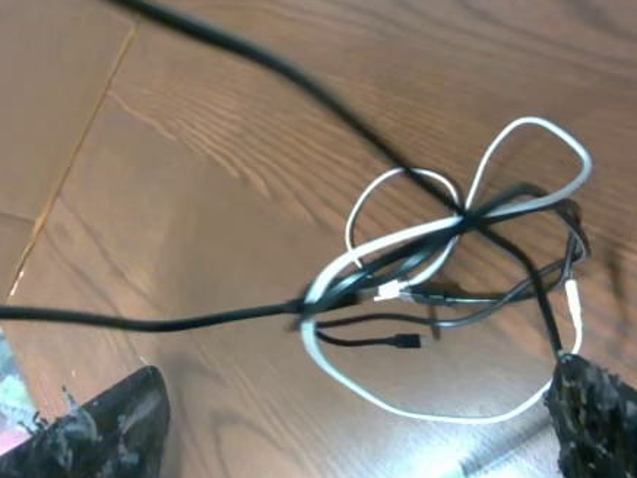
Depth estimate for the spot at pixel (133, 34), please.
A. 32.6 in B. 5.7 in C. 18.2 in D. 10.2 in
A
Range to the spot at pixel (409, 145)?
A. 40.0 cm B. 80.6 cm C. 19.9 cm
A
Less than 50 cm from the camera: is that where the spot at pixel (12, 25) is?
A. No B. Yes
A
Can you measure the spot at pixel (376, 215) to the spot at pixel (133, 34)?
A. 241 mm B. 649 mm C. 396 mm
B
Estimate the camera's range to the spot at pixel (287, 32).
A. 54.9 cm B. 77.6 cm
A
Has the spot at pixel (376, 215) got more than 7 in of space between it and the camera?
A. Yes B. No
A
